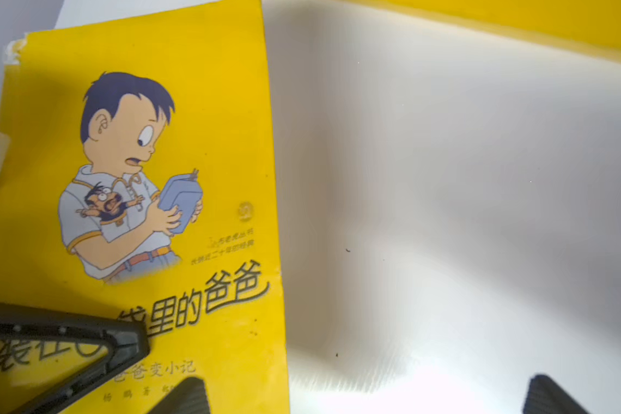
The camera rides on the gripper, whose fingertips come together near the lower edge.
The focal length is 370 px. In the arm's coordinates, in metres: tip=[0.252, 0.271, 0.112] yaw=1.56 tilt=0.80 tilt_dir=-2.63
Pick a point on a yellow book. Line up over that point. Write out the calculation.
Yellow book: pixel (130, 219)
Going straight down, the gripper lands at: (456, 339)
Offset right in the image ≈ -0.140 m
Offset up in the image ≈ 0.053 m
Image right, in the arm's axes = (cos(yaw), sin(yaw)) = (cos(1.56), sin(1.56)) = (0.011, 1.000)
Image up, in the arm's axes = (-sin(yaw), cos(yaw)) = (-1.000, 0.011)
Move = offset right * image right + offset up * image up = -0.140 * (0.011, 1.000) + 0.053 * (-1.000, 0.011) = (-0.055, -0.139) m
Target = tip + move = (0.252, 0.271) + (-0.055, -0.139) = (0.197, 0.132) m
Distance to move = sqrt((-0.055)^2 + (-0.139)^2) = 0.149 m
Already lined up (within 0.02 m)? 0.149 >= 0.02, so no
